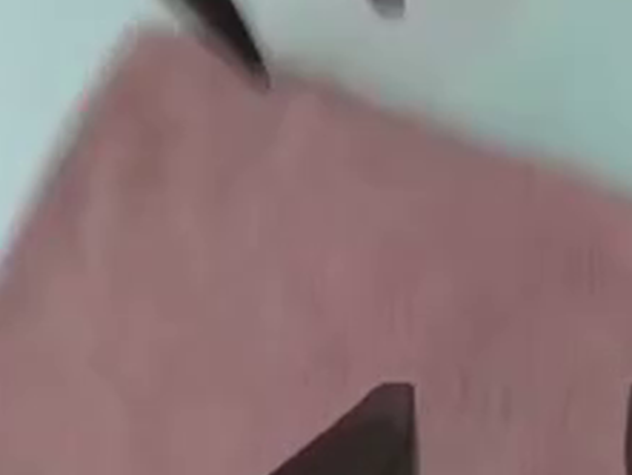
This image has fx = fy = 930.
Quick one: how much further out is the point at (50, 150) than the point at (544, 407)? Roughly 0.143 m.
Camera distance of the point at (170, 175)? Roughly 0.307 m.
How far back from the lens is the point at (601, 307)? Roughly 0.208 m.
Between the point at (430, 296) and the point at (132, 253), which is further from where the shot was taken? The point at (132, 253).
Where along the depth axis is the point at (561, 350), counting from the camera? Roughly 0.209 m.
